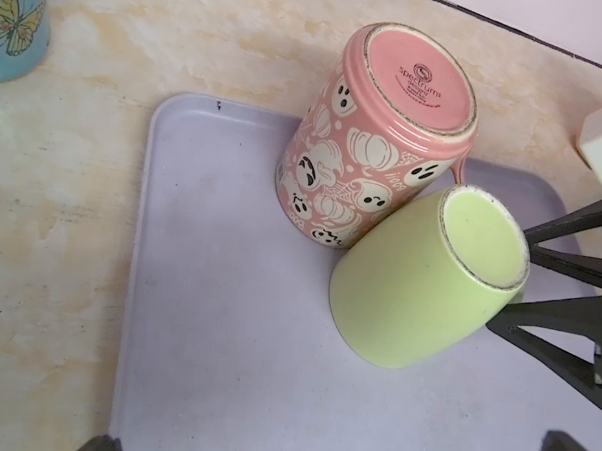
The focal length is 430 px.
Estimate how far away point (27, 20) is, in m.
0.23
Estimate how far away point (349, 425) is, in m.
0.25
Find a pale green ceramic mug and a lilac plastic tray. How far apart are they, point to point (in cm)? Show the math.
Pale green ceramic mug: at (423, 282), depth: about 21.9 cm
Lilac plastic tray: at (236, 450), depth: about 22.2 cm
Difference in the image plane: about 12.5 cm
Depth difference = 22.2 - 21.9 = 0.3 cm
Distance = sqrt(difference in the image plane^2 + depth difference^2) = sqrt(12.5^2 + 0.3^2) = 12.5 cm
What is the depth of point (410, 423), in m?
0.27
